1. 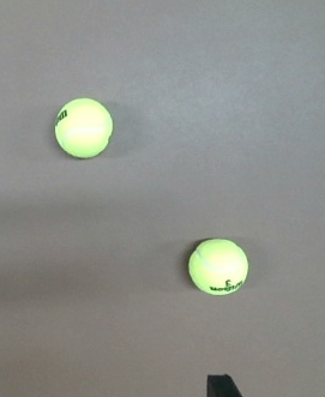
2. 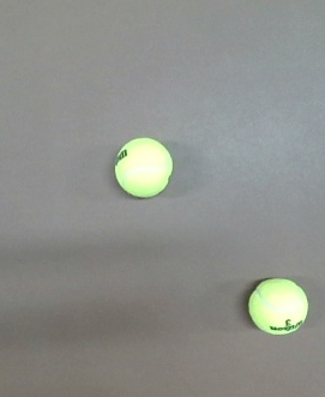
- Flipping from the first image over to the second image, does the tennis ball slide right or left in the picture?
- right
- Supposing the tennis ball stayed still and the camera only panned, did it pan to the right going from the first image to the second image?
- no
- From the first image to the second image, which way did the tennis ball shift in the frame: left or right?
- right
